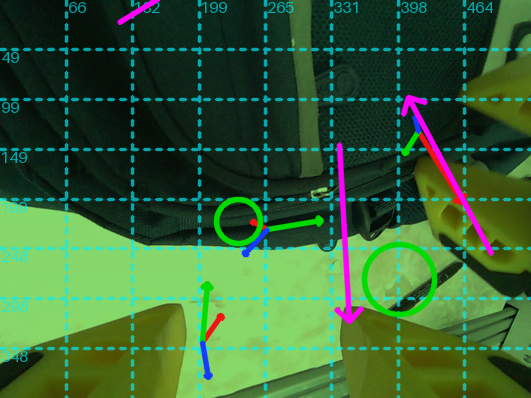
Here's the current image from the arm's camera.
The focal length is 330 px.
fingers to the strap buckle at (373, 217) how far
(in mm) Distance is 124 millimeters.
